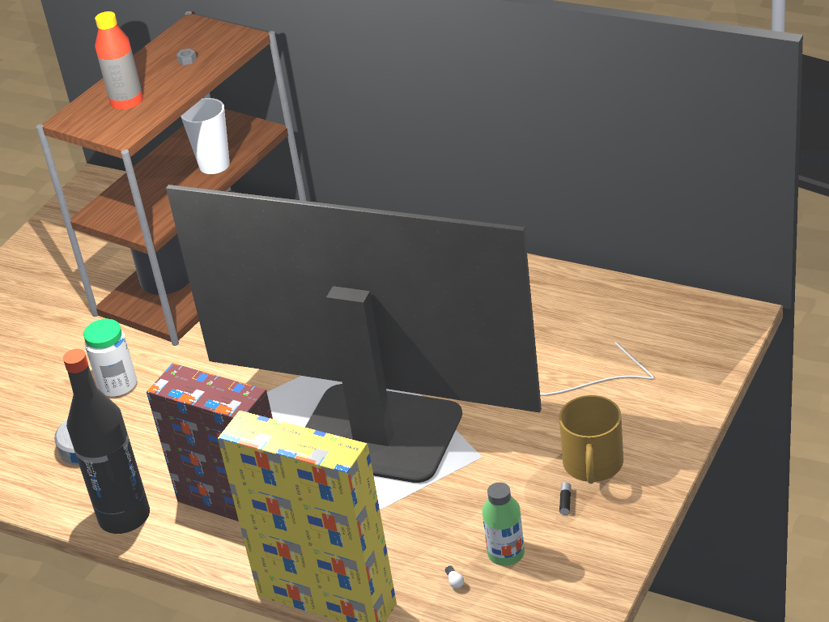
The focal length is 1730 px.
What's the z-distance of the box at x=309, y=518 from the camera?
7.1 ft, roughly.
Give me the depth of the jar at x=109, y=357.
8.6 ft, roughly.
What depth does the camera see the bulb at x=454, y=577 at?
I'd say 7.5 ft.
